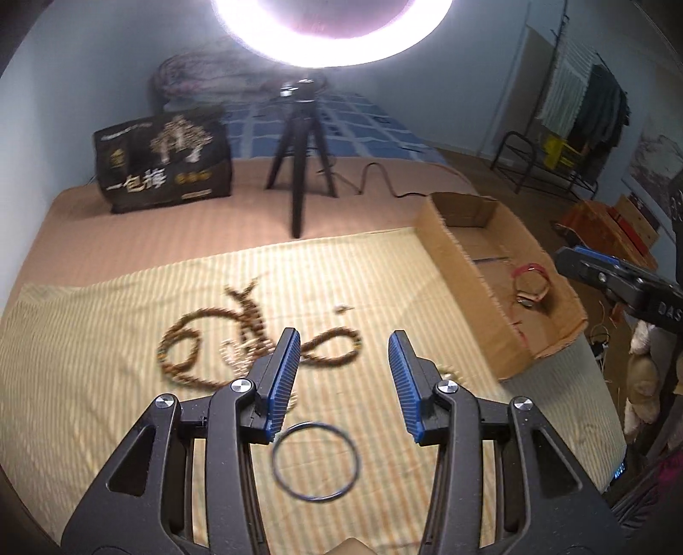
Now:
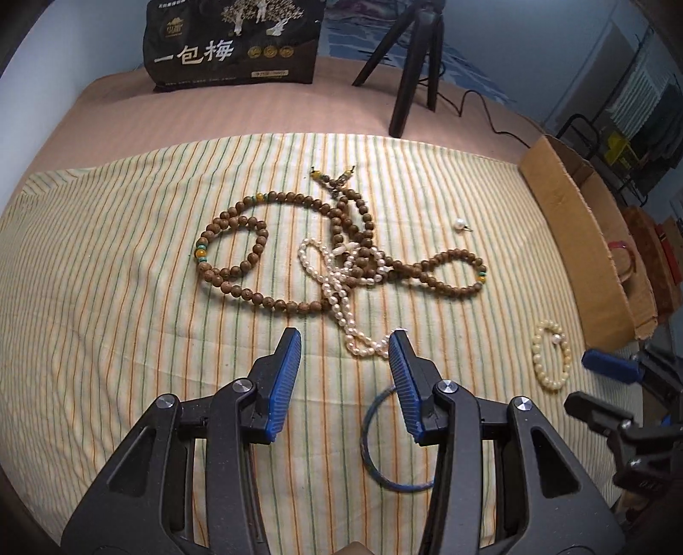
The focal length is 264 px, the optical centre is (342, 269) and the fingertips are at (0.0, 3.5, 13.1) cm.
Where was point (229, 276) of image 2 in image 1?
[181, 368]
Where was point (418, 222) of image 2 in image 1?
[305, 313]
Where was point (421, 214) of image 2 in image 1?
[308, 305]
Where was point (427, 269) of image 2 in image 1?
[309, 348]
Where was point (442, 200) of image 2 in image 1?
[327, 289]
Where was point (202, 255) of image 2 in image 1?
[163, 357]
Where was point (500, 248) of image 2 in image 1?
[380, 315]
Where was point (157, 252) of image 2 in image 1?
[135, 355]
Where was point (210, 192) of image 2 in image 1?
[162, 311]
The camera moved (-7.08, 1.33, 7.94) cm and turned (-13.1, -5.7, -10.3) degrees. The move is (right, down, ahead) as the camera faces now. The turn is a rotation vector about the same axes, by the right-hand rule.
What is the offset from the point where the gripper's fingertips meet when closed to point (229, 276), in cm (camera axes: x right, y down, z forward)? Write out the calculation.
Match in image 1: (181, 368)
Lens distortion: too large to triangulate
Estimated depth: about 14.5 cm
Right of the camera: about -6.6 cm
Down from the camera: about 0.4 cm
Offset = (right, down, depth) - fingertips = (-6.6, 0.4, 14.5) - (0.0, 3.5, 13.1) = (-6.6, -3.1, 1.4) cm
If I closed now, would that point be between the fingertips? no
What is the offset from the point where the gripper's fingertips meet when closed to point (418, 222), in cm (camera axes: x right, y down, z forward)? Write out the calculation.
Match in image 1: (305, 313)
Lens distortion: small
Without the rotation = (305, 313) rotated by (13.1, 5.7, 10.3) degrees = (330, 248)
Disparity in x = 330 - 418 = -88 px
Pixels from centre = 330 - 342 = -12 px
Depth = (focal length * move right - pixels from centre * move ahead) / disparity = (264 * (-7.08) - (-12) * 7.94) / (-88) = (-1869.12 - (-95.28)) / (-88) = -1773.84 / (-88) = 20.2 cm
Right of the camera: about 6.1 cm
Down from the camera: about -3.7 cm
Offset = (right, down, depth) - fingertips = (6.1, -3.7, 20.2) - (0.0, 3.5, 13.1) = (6.1, -7.2, 7.1) cm
If I closed now, would that point be between the fingertips? no
